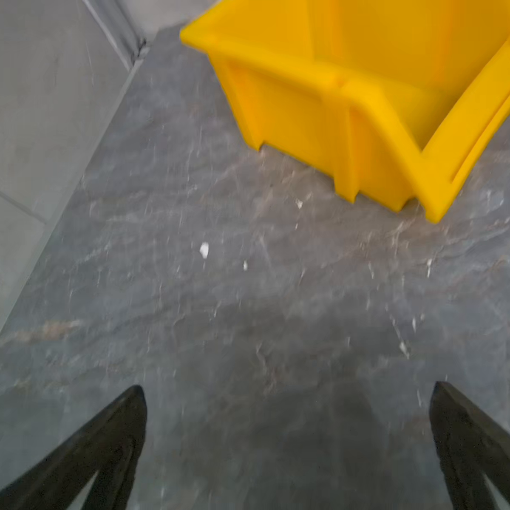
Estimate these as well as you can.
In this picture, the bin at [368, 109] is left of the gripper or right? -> I'd say right.
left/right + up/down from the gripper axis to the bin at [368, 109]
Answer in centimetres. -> Shift 3.3 cm right and 8.3 cm up.
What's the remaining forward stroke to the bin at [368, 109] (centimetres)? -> It's 6.8 cm.
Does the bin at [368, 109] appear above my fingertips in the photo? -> Yes.
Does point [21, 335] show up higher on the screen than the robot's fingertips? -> Yes.
